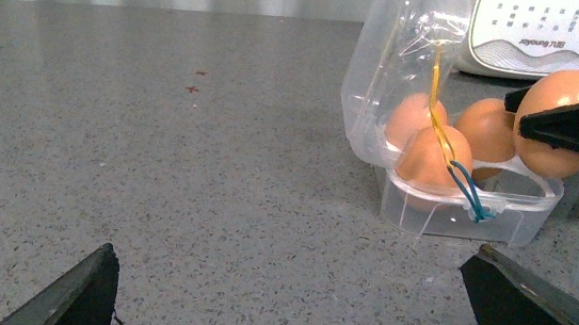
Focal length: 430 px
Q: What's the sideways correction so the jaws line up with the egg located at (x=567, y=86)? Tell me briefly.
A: 6.1 inches to the right, roughly.
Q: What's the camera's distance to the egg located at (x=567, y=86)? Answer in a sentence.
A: It's roughly 8.6 inches from the lens.
